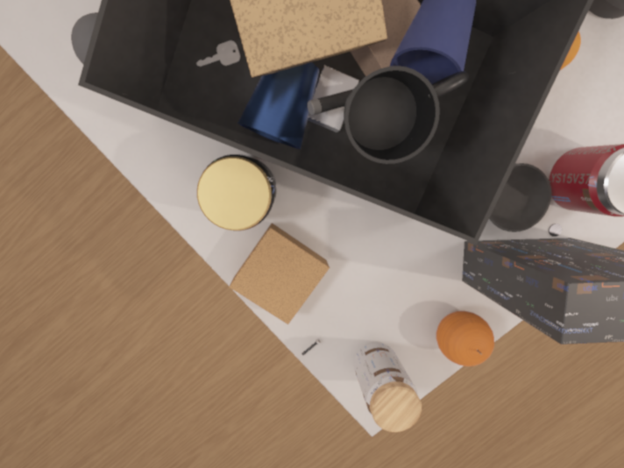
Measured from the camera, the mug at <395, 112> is thirty-seven centimetres away.
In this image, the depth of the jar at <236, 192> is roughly thirty-eight centimetres.
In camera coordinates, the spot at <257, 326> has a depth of one hundred twenty-six centimetres.
